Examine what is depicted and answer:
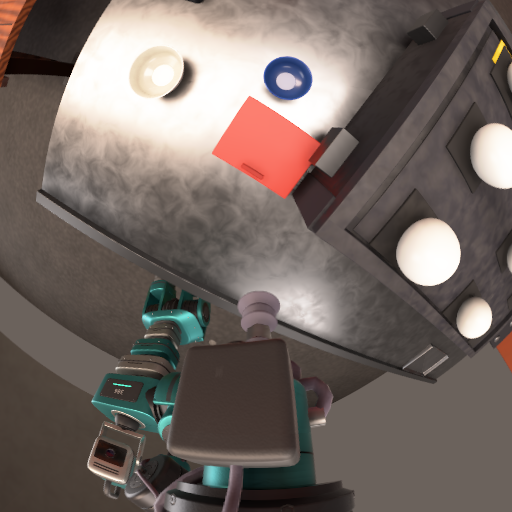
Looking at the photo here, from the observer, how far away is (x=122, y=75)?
0.362m

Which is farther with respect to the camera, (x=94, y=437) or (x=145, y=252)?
(x=94, y=437)

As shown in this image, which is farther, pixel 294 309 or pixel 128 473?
pixel 294 309

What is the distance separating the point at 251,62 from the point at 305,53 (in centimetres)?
12.2

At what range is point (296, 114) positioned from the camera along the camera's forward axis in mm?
435

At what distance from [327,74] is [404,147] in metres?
0.276

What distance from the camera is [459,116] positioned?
0.762ft

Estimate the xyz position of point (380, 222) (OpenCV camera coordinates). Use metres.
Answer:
(0.214, -0.058, 0.350)

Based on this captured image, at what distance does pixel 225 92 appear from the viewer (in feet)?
1.341

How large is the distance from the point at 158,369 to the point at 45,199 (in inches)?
25.20

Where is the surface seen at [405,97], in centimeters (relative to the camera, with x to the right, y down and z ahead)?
(24.9, -26.4, 25.8)

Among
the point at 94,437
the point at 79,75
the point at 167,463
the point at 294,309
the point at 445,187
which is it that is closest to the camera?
the point at 167,463

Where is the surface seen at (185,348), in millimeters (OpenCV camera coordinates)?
(-773, 1014, 2283)

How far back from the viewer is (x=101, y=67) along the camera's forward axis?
33.9 centimetres

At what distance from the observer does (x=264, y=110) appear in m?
0.374

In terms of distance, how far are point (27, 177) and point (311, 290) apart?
2445 millimetres

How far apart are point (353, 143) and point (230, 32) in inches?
14.57

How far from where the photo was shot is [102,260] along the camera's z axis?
168.7 centimetres

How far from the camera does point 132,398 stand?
1.404 feet

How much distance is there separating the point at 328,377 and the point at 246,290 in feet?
8.716

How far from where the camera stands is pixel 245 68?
0.378 meters

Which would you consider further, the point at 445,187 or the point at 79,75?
the point at 79,75

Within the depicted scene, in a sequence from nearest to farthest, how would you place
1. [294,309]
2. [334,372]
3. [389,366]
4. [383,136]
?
[383,136] < [294,309] < [389,366] < [334,372]
